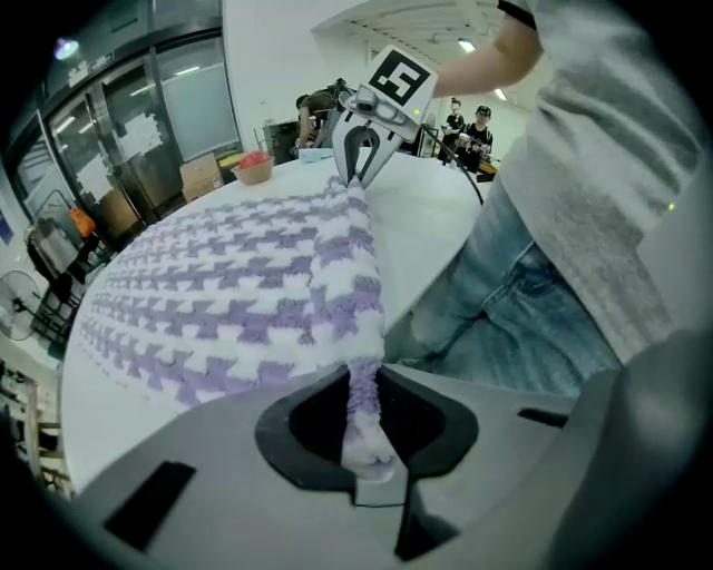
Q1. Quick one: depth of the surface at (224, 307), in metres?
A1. Approximately 0.137 m

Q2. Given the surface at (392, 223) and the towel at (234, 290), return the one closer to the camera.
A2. The towel at (234, 290)

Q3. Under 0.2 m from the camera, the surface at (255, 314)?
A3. Yes

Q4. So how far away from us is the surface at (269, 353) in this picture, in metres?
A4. Approximately 0.125 m

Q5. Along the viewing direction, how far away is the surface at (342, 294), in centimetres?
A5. Approximately 12.6 cm

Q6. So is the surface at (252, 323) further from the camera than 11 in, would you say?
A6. No

